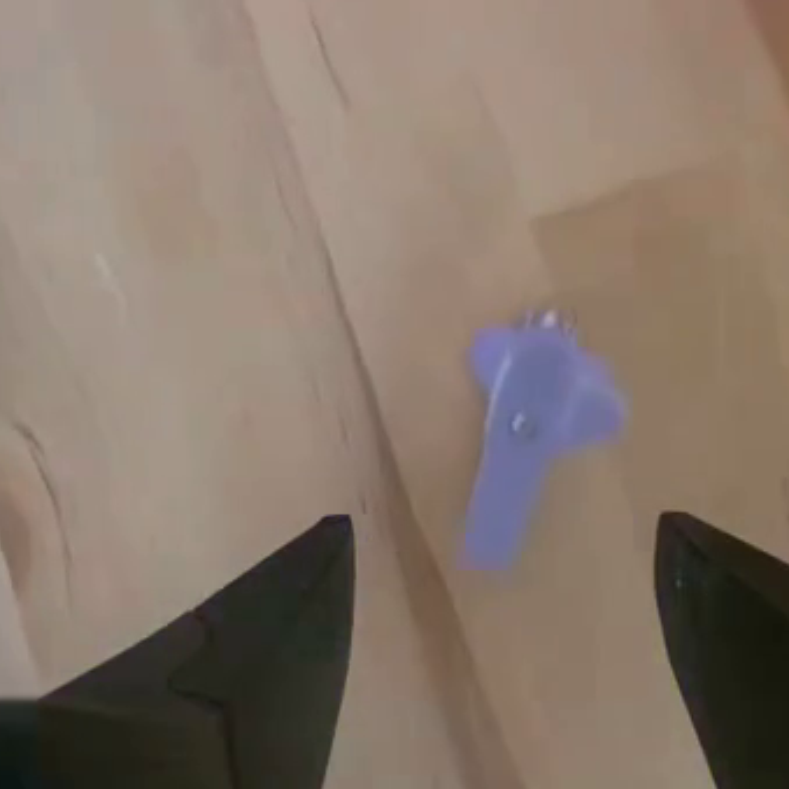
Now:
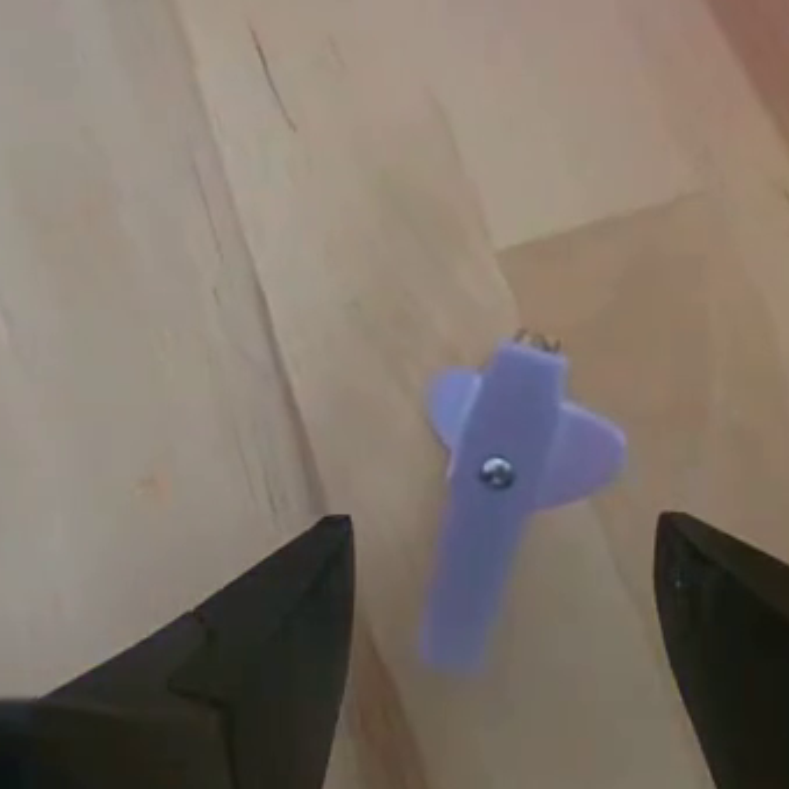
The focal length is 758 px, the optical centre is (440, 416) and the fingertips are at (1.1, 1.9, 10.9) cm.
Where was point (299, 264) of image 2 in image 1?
[360, 232]
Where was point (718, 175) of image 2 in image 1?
[730, 144]
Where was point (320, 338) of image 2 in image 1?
[379, 297]
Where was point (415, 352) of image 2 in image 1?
[460, 306]
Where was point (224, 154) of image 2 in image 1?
[292, 137]
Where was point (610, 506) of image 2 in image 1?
[621, 447]
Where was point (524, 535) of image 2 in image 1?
[547, 472]
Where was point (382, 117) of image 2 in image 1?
[430, 98]
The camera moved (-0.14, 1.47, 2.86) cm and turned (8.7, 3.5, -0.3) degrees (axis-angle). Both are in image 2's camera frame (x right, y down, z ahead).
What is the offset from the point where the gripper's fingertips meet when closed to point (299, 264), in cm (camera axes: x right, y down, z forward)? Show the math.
Match in image 1: (360, 232)
Lens distortion: small
With the camera's turn undone = (360, 232) rotated by (-8.7, -3.5, 0.3) degrees = (316, 349)
Disparity in y = 349 - 264 = 85 px
Pixels from centre = 349 - 416 = -67 px
Depth = (focal length × move down - pixels from centre × move ahead) / disparity = (758 × 1.47 - (-67) × 2.86) / 85 = (1114.26 - (-191.62)) / 85 = 1305.88 / 85 = 15.4 cm
Right of the camera = (x - centre x) × depth / focal length = (299 - 440) × 15.4 / 758 = -2.9 cm
Down from the camera = (y - centre y) × depth / focal length = (264 - 416) × 15.4 / 758 = -3.1 cm
Offset = (right, down, depth) - fingertips = (-2.9, -3.1, 15.4) - (1.1, 1.9, 10.9) = (-4.0, -5.0, 4.5) cm
Is that point where the fingertips would close? no
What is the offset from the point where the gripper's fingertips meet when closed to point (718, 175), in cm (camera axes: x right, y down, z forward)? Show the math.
Match in image 1: (730, 144)
Lens distortion: small
With the camera's turn undone = (730, 144) rotated by (-8.7, -3.5, 0.3) degrees = (669, 274)
Disparity in y = 274 - 175 = 99 px
Pixels from centre = 274 - 416 = -142 px
Depth = (focal length × move down - pixels from centre × move ahead) / disparity = (758 × 1.47 - (-142) × 2.86) / 99 = (1114.26 - (-406.12)) / 99 = 1520.38 / 99 = 15.4 cm
Right of the camera = (x - centre x) × depth / focal length = (718 - 440) × 15.4 / 758 = 5.6 cm
Down from the camera = (y - centre y) × depth / focal length = (175 - 416) × 15.4 / 758 = -4.9 cm
Offset = (right, down, depth) - fingertips = (5.6, -4.9, 15.4) - (1.1, 1.9, 10.9) = (4.5, -6.8, 4.5) cm
Is that point where the fingertips would close? no
